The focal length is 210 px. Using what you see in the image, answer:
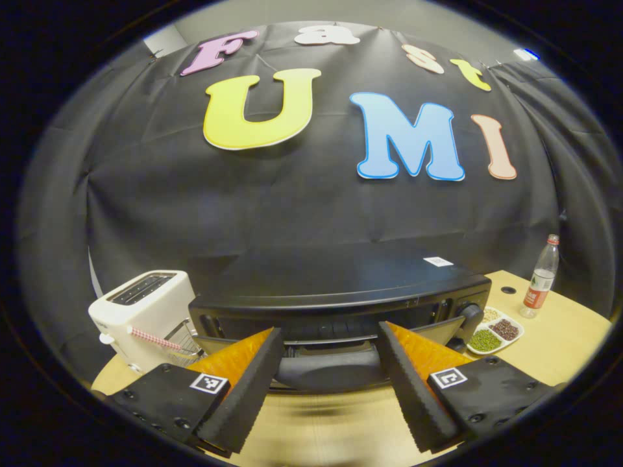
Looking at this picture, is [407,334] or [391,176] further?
[391,176]

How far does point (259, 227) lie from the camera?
0.503 m

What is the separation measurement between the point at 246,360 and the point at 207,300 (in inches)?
5.39

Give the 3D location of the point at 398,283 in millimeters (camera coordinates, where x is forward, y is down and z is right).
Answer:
(226, 67, 103)

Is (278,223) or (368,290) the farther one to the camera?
(278,223)

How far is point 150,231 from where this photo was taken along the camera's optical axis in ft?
1.558

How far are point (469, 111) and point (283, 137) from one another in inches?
29.06

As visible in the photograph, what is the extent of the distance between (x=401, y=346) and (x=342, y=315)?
0.094 meters

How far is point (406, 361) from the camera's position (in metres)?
0.079

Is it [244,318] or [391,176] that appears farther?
[391,176]

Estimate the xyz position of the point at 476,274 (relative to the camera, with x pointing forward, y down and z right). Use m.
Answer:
(0.205, 0.060, 0.215)

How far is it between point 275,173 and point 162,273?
37.1cm

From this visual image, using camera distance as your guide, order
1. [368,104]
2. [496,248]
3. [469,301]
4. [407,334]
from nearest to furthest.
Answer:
[407,334]
[469,301]
[368,104]
[496,248]

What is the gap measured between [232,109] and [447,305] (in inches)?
26.15

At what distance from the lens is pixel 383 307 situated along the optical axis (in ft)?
0.616

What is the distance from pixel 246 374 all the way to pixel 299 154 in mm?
508

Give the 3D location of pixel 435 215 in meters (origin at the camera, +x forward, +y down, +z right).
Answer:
(0.523, -0.061, 0.356)

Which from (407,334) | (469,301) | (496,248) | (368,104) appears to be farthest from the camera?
(496,248)

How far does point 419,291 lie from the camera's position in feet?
0.643

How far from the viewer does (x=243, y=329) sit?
0.198 meters

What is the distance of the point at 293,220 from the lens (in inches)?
19.89

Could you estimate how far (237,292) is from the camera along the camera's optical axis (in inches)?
8.86

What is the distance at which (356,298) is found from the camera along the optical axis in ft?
0.659
